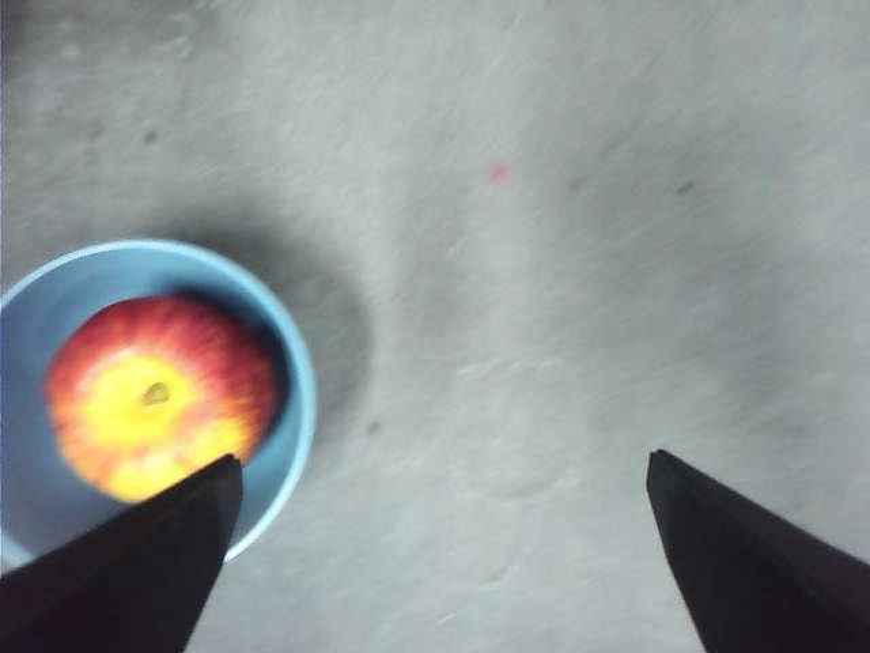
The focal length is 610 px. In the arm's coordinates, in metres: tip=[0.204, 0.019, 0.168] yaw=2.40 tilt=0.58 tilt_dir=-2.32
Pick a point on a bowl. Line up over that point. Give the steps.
Bowl: pixel (292, 395)
Spot straight below the gripper: (442, 463)
Gap right in the image ≈ -0.058 m
Gap up in the image ≈ 0.025 m
Image right, in the arm's axes = (cos(yaw), sin(yaw)) = (cos(2.40), sin(2.40)) = (-0.737, 0.675)
Image up, in the arm's axes = (-sin(yaw), cos(yaw)) = (-0.675, -0.737)
Move = gap right * image right + gap up * image up = -0.058 * (-0.737, 0.675) + 0.025 * (-0.675, -0.737) = (0.026, -0.058) m
Target = tip + move = (0.204, 0.019) + (0.026, -0.058) = (0.230, -0.039) m
Length of the move = sqrt(0.026^2 + (-0.058)^2) = 0.064 m
Lined up before moving (within 0.02 m)? 0.064 >= 0.02, so no
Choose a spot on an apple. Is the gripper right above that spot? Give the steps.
Apple: pixel (157, 395)
Spot straight below the gripper: (442, 463)
Gap right in the image ≈ -0.095 m
Gap up in the image ≈ 0.021 m
Image right, in the arm's axes = (cos(yaw), sin(yaw)) = (cos(2.40), sin(2.40)) = (-0.737, 0.675)
Image up, in the arm's axes = (-sin(yaw), cos(yaw)) = (-0.675, -0.737)
Move = gap right * image right + gap up * image up = -0.095 * (-0.737, 0.675) + 0.021 * (-0.675, -0.737) = (0.056, -0.080) m
Target = tip + move = (0.204, 0.019) + (0.056, -0.080) = (0.260, -0.061) m
Length of the move = sqrt(0.056^2 + (-0.080)^2) = 0.098 m
Lined up (within 0.02 m)? 0.098 >= 0.02, so no
